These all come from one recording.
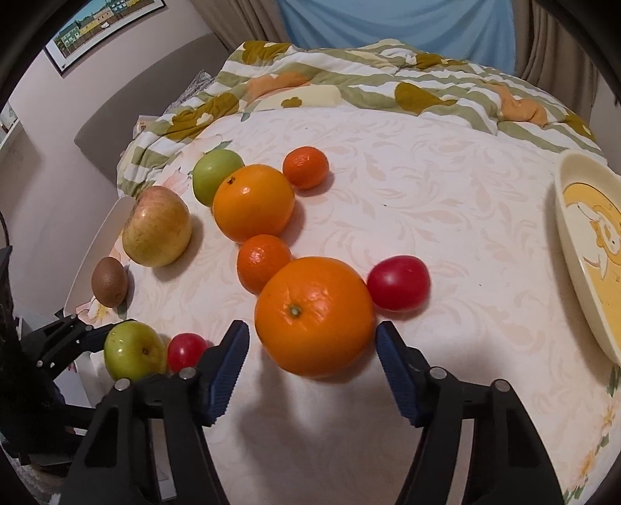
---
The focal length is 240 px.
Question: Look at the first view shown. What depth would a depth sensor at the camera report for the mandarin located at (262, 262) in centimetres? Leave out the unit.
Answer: 12.9

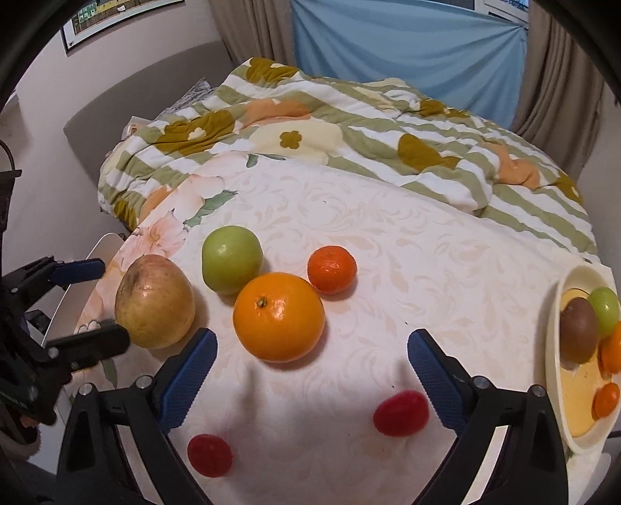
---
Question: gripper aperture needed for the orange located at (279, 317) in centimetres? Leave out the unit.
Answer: 5.6

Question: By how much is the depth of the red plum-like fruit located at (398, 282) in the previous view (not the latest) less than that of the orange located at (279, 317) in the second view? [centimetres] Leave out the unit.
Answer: 2.0

